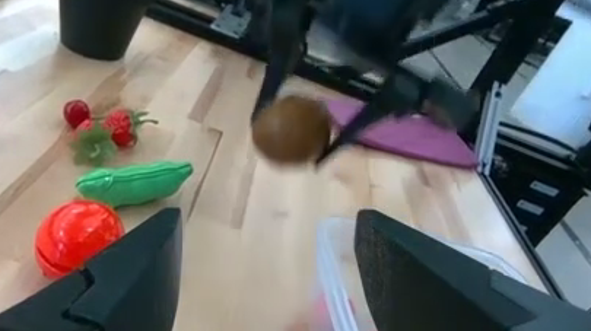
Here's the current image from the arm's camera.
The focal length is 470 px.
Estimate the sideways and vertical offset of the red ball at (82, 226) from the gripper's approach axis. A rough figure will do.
left: 0.10 meters, down: 0.09 meters
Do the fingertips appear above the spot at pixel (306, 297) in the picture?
yes
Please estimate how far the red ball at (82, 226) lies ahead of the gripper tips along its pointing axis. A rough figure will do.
approx. 0.15 meters
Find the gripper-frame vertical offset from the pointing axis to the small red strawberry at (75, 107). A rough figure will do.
down: 0.06 meters
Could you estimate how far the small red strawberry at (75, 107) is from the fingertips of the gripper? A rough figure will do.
approx. 0.36 meters
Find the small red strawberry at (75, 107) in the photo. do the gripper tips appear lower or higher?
lower
